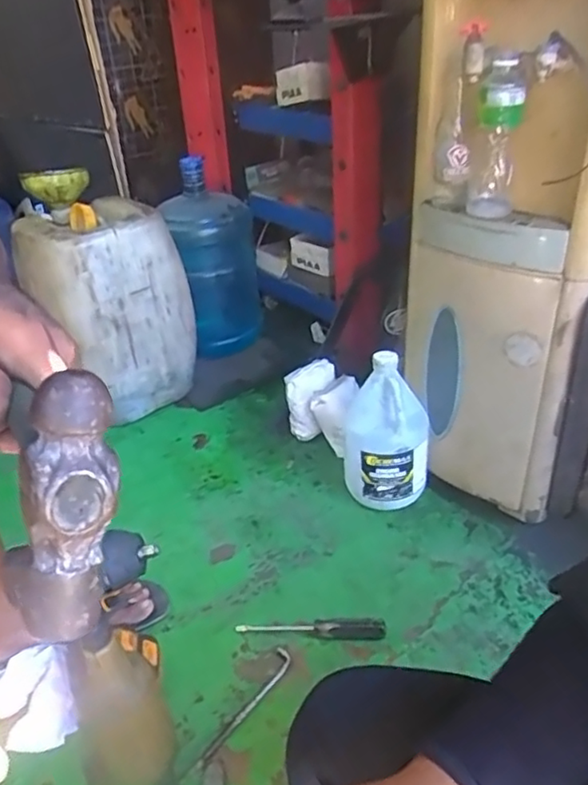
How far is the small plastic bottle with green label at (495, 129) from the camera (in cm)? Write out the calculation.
Opposite edges: (508, 52), (485, 218)
True span parallel to the image plane ≈ 23.8 cm
Span in pixels = √((508 − 485)² + (218 − 52)²) = 168 px
Focal length ≈ 620 px
Distance = focal length × true span / span in pixels = 620 × 23.8 / 168 = 87.8 cm
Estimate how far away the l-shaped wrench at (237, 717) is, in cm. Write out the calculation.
Opposite edges: (282, 647), (178, 784)
True span parallel to the image plane ≈ 23.5 cm
Span in pixels = √((282 − 178)² + (784 − 647)²) = 172 px
Distance = focal length × true span / span in pixels = 620 × 23.5 / 172 = 84.7 cm
